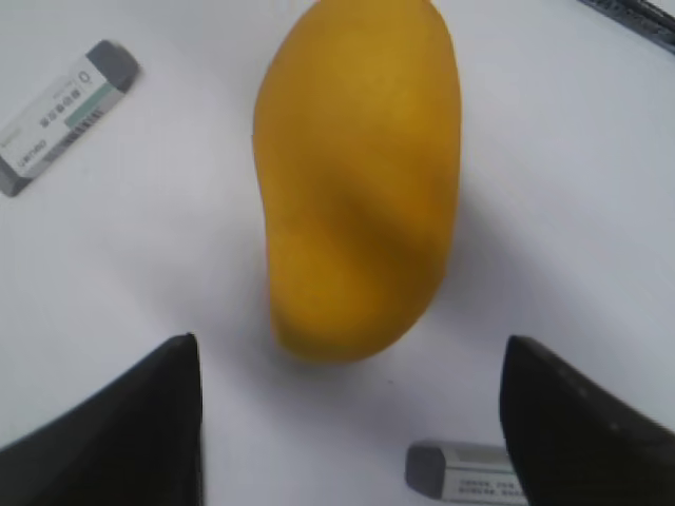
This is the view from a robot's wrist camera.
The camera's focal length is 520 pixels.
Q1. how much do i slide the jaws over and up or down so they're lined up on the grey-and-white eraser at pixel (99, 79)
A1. 8.3 cm to the left and 5.8 cm up.

